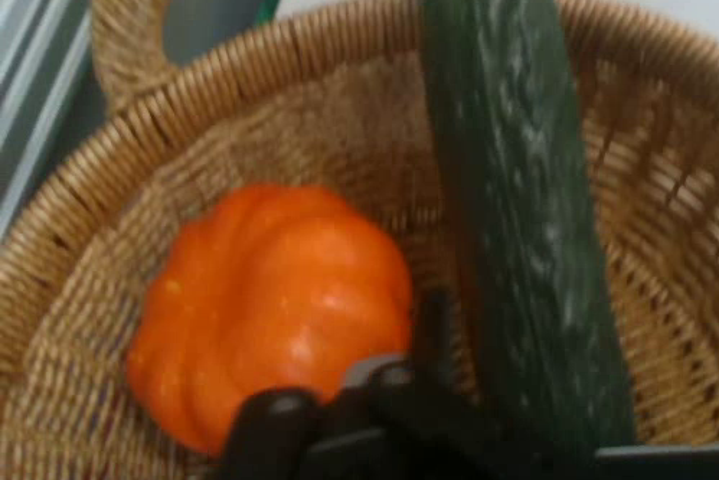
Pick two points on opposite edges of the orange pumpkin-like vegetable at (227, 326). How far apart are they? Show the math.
Real span ≈ 7.5 cm
Opposite edges: (130, 385), (386, 232)
Span in pixels = √((386 - 130)² + (385 - 232)²) = 298 px
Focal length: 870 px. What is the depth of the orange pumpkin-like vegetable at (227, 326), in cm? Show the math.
Depth = focal length × real span / span in pixels = 870 × 7.5 / 298 = 21.9 cm
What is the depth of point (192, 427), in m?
0.214
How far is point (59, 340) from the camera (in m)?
0.229
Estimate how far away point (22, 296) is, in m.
0.221
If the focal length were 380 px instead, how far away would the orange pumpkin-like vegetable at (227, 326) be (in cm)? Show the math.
Depth = focal length × real span / span in pixels = 380 × 7.5 / 298 = 9.6 cm
